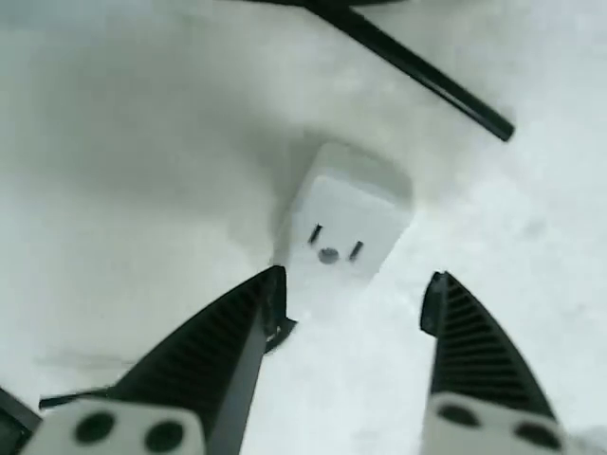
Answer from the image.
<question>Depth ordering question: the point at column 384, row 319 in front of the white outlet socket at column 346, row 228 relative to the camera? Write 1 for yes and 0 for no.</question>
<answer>0</answer>
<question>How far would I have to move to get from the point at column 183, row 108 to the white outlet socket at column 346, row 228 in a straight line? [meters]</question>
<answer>Around 0.060 m.</answer>
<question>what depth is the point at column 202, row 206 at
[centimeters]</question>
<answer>Around 14.4 cm.</answer>
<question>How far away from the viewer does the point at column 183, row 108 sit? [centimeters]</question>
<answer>Around 12.6 cm.</answer>
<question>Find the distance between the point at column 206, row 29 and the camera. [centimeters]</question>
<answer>Around 11.4 cm.</answer>
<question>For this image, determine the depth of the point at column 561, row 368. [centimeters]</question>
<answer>Around 17.2 cm.</answer>
